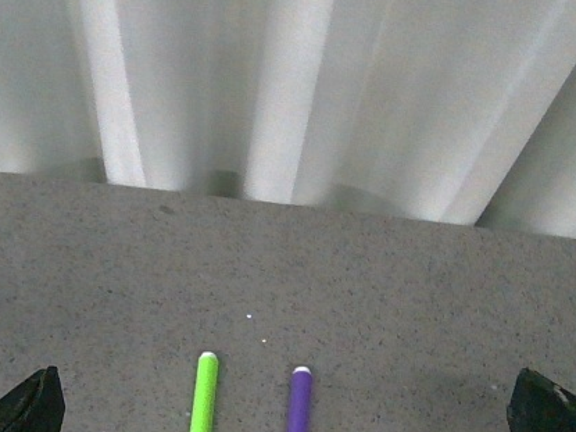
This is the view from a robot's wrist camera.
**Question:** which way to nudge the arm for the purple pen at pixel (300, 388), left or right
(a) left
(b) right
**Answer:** b

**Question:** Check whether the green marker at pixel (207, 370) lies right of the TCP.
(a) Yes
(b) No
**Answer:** b

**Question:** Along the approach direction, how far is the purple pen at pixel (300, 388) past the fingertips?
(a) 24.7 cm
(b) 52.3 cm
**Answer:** a

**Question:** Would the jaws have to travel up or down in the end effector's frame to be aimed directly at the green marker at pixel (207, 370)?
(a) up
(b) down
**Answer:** b

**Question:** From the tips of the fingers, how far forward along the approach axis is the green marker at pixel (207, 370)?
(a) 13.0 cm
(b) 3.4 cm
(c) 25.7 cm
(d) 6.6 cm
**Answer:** c

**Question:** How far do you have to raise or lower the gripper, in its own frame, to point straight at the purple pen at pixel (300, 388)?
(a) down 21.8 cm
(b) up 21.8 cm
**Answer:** a

